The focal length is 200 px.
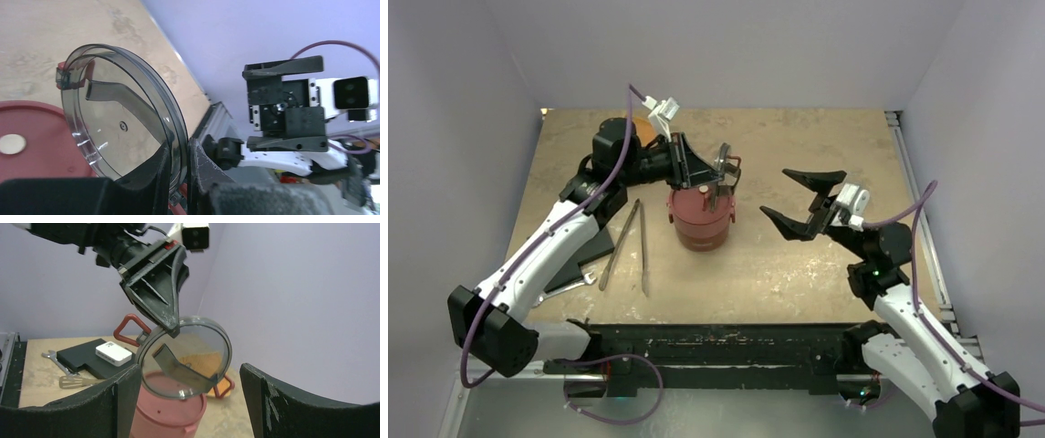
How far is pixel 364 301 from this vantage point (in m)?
0.50

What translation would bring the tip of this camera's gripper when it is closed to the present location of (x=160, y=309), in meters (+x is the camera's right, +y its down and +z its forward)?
(-0.038, -0.065, 0.098)

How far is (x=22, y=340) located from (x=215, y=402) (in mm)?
698

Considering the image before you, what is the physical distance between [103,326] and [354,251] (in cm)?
86.2

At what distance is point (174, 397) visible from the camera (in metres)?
0.27

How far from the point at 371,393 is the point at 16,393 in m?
0.88

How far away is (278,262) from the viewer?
0.69 metres

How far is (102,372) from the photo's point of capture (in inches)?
22.85

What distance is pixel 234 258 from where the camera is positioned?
85.5cm

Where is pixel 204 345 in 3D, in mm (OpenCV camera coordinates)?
(16, 19, 261)

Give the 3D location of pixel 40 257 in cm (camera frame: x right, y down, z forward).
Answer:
(-46.7, -23.1, 59.0)

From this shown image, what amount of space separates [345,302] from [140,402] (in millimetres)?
584

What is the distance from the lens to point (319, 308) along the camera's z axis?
580 millimetres

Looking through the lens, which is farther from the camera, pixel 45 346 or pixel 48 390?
pixel 45 346

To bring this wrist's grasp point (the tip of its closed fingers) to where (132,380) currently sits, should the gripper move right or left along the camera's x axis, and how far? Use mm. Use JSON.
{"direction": "left", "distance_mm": 36}

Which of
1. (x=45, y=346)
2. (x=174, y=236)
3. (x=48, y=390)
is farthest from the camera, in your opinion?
(x=45, y=346)

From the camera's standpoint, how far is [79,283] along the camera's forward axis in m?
0.68

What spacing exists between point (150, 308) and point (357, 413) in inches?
8.80

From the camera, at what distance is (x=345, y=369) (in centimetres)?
52.3

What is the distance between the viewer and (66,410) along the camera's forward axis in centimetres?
5.9

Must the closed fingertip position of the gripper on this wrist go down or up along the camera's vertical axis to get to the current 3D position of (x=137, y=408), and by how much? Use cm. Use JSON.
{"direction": "down", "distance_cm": 9.9}

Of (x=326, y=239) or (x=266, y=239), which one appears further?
(x=266, y=239)

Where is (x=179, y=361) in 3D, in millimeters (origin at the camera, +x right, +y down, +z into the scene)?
(-18, 38, 256)

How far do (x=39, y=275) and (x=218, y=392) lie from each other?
0.70 m

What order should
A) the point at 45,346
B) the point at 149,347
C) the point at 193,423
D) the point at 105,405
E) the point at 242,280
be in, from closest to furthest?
the point at 105,405
the point at 149,347
the point at 193,423
the point at 45,346
the point at 242,280

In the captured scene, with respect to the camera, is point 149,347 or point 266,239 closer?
point 149,347

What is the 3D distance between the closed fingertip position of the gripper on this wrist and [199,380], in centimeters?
12.7
